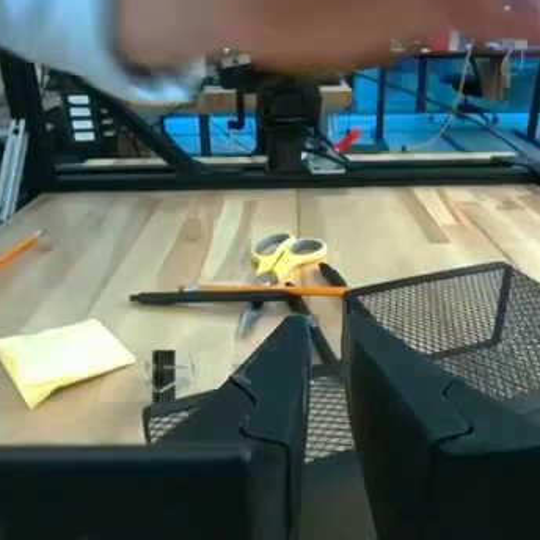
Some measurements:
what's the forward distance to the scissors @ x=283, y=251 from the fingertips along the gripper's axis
14.5 inches
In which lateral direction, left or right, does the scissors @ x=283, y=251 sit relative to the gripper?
Left
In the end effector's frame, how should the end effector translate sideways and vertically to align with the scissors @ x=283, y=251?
Left by 0.6 inches; down by 4.5 inches
